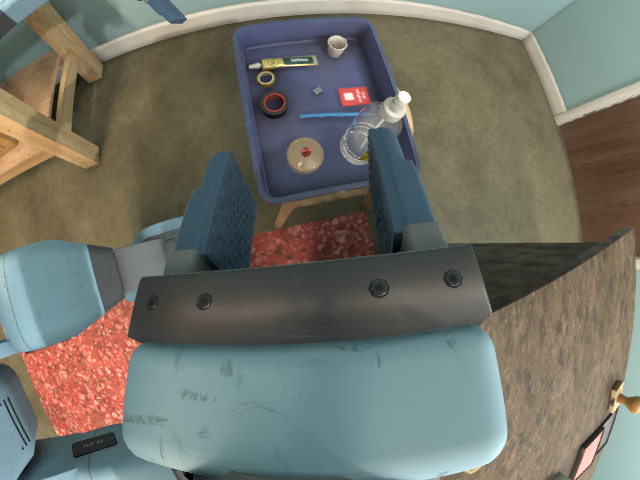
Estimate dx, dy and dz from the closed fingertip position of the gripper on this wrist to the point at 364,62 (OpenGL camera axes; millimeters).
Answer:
(100, 342, -396)

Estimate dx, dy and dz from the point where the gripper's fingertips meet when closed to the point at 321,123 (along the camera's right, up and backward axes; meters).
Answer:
(0.009, 0.185, -0.379)

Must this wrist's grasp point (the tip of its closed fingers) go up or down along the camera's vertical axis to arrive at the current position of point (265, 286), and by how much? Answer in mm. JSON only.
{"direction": "down", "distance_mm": 43}

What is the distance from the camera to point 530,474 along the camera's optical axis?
9.28 inches

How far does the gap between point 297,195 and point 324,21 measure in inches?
14.39

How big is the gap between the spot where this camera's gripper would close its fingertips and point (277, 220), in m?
0.757

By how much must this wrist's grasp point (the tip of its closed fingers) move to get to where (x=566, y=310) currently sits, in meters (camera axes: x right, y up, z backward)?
(0.285, -0.111, -0.107)

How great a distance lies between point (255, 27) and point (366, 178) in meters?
0.366

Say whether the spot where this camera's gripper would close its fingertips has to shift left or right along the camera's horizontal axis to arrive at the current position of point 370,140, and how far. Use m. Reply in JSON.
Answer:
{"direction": "right", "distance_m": 0.026}

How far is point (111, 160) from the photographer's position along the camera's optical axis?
2.761 ft

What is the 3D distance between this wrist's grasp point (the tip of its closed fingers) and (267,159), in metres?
0.390

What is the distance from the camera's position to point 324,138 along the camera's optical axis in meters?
0.507

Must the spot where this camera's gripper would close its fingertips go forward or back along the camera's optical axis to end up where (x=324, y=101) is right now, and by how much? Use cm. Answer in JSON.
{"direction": "forward", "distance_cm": 38.1}

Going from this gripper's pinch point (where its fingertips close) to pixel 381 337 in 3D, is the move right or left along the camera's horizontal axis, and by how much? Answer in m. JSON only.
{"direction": "right", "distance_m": 0.020}

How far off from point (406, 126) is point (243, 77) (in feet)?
0.981

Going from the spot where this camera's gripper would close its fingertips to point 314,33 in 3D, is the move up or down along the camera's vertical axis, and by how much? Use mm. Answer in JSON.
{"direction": "up", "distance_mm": 391}

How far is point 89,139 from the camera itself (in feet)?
2.698

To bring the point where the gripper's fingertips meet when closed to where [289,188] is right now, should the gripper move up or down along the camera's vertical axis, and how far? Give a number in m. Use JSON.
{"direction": "up", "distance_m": 0.058}

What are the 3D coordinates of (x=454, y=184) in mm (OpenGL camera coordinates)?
(536, 221, -1049)

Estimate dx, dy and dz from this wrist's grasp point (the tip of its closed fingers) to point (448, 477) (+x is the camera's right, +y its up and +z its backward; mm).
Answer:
(142, -283, -83)
